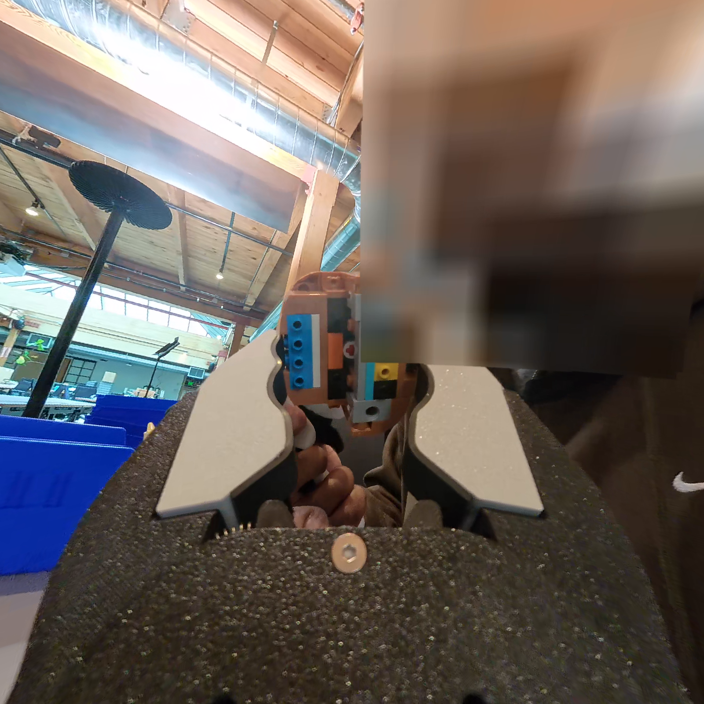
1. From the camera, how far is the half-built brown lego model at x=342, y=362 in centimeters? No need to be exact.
Approximately 13 centimeters
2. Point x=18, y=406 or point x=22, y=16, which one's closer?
Point x=22, y=16
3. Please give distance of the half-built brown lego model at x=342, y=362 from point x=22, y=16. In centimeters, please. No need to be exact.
Approximately 298 centimeters
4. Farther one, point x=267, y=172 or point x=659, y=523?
Point x=267, y=172
